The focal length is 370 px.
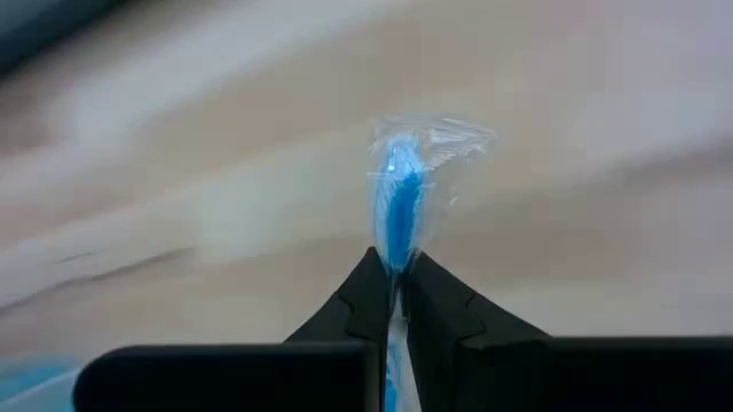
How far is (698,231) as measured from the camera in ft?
0.415

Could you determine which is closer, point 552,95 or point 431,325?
point 431,325

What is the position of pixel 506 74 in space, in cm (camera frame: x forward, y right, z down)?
(14.2, 5.4, -4.9)

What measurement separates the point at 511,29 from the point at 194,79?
5.86 inches

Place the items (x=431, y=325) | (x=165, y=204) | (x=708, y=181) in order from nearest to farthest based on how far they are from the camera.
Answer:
(x=431, y=325)
(x=708, y=181)
(x=165, y=204)

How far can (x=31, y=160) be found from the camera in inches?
9.03

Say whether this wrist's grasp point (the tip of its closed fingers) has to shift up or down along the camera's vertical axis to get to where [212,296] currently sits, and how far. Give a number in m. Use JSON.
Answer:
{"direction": "down", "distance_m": 0.030}

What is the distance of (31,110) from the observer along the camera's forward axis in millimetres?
225

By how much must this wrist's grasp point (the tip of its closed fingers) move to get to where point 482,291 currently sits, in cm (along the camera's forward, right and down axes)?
(4.2, 3.7, 1.7)

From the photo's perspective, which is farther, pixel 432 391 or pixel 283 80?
pixel 283 80

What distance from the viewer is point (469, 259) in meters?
0.152

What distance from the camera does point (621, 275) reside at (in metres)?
0.135

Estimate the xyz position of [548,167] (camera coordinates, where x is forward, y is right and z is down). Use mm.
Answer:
(140, 69, -13)

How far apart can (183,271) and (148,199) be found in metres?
0.044

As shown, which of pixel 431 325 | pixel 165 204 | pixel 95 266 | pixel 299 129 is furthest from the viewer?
pixel 95 266

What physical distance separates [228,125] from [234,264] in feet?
0.228

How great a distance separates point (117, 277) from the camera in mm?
214

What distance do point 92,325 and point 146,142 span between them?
0.120 m

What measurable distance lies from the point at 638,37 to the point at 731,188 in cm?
5.9

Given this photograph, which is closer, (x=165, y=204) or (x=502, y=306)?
(x=502, y=306)

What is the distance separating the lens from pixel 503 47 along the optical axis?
0.463 ft

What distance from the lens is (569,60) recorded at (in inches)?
5.30

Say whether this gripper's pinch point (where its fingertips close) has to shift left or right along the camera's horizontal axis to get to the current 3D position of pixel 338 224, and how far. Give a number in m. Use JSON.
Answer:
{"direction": "left", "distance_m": 0.022}

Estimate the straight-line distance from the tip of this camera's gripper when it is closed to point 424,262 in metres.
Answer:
0.015

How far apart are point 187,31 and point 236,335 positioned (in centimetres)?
15.6

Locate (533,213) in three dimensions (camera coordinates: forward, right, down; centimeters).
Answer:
(14.3, 6.5, 0.4)

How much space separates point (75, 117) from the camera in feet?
0.704
